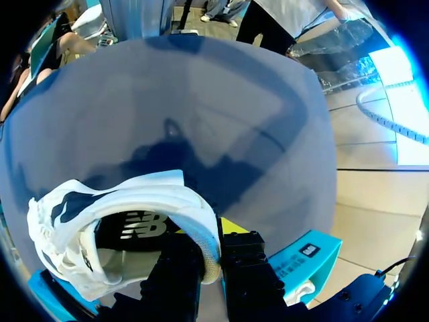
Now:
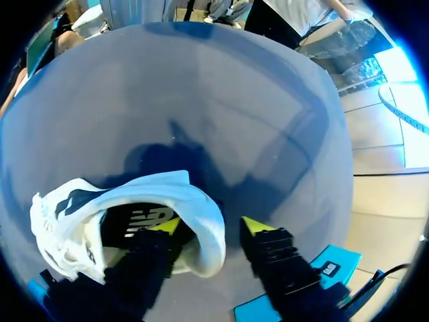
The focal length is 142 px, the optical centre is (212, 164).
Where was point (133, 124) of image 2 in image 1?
[143, 123]
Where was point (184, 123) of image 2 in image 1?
[180, 122]
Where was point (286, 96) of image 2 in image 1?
[264, 98]
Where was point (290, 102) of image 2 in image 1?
[267, 103]
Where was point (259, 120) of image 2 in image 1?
[238, 119]
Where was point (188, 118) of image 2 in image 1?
[183, 118]
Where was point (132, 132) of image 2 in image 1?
[142, 128]
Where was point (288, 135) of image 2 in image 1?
[263, 130]
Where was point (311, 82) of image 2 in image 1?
[293, 83]
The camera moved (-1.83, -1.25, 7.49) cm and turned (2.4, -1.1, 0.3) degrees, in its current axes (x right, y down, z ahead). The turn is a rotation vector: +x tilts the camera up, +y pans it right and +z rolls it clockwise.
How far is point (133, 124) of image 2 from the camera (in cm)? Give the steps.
Same point in image 1: (143, 123)
Lens distortion: too large to triangulate
Estimated depth ≈ 16.0 cm
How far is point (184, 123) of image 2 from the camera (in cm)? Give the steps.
Same point in image 1: (180, 122)
Lens distortion: small
With the camera's turn undone = (180, 122) rotated by (-2.4, 1.1, -0.3) degrees = (183, 129)
Parallax in y = 129 - 123 = 6 px, too small to triangulate
Estimated depth ≈ 18.1 cm
